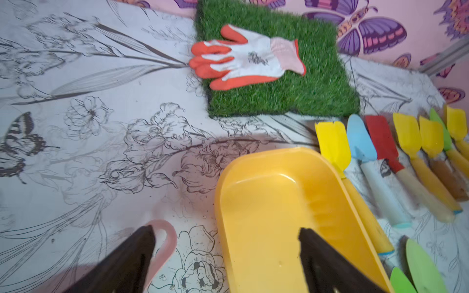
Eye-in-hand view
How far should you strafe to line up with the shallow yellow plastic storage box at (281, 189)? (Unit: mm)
79 millimetres to the right

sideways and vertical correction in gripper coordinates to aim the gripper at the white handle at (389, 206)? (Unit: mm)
247 millimetres to the right, 105 millimetres down

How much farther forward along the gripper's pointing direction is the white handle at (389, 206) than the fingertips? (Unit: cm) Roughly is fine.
~12 centimetres

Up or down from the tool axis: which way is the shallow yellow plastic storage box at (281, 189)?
down

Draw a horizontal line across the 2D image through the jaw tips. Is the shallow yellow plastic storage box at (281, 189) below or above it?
above

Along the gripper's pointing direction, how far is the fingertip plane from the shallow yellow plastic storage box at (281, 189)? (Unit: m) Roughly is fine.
~0.13 metres

